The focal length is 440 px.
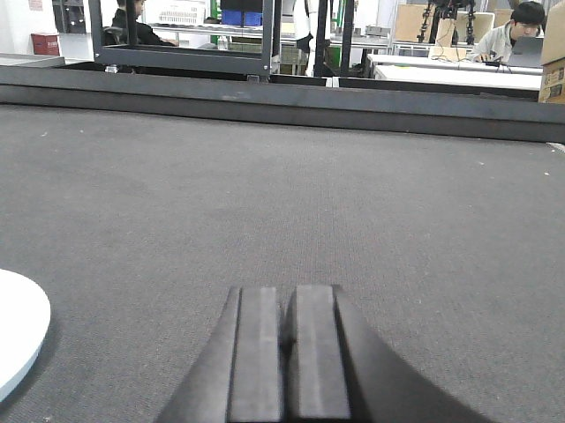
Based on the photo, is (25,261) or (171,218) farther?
(171,218)

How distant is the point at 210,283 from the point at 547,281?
0.316 meters

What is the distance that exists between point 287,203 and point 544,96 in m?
0.851

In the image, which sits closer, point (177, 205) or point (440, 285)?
point (440, 285)

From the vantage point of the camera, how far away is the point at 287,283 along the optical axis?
39.3 cm

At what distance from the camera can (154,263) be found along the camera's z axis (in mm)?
411

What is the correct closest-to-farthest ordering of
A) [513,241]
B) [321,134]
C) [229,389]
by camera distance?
[229,389] < [513,241] < [321,134]

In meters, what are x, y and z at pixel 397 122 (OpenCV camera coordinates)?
(0.245, -0.157, 0.923)

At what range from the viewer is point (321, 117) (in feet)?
3.059

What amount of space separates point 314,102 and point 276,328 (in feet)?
2.827

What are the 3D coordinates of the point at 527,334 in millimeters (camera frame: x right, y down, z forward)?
(191, 107, 341)

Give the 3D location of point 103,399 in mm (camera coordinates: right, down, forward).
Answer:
(-107, 123, 264)

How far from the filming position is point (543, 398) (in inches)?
11.04

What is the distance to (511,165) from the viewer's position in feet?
2.467

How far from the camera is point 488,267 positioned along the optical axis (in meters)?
0.437

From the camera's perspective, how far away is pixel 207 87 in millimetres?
931

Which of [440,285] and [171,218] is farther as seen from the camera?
[171,218]

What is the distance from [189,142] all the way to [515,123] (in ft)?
2.156

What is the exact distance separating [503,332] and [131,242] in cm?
34.6

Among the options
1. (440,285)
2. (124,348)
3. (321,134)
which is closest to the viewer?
(124,348)

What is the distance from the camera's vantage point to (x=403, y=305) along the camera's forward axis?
37.0 cm

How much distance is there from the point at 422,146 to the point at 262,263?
1.731 ft

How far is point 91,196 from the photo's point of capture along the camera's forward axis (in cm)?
53.9
